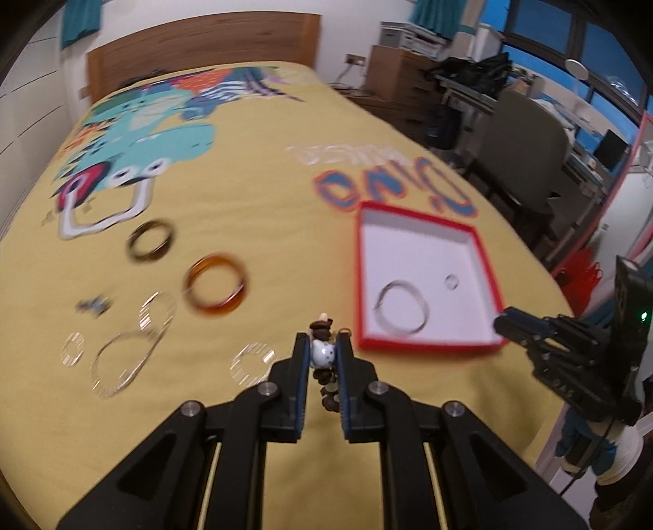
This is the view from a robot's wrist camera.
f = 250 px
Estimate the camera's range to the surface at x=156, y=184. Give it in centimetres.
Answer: 36.5
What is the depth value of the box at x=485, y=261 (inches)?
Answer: 12.7
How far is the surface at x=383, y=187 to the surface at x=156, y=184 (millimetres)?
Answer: 425
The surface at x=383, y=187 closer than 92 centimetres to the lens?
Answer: Yep
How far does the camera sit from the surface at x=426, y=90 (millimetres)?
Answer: 1332
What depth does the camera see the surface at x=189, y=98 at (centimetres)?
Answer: 75.2
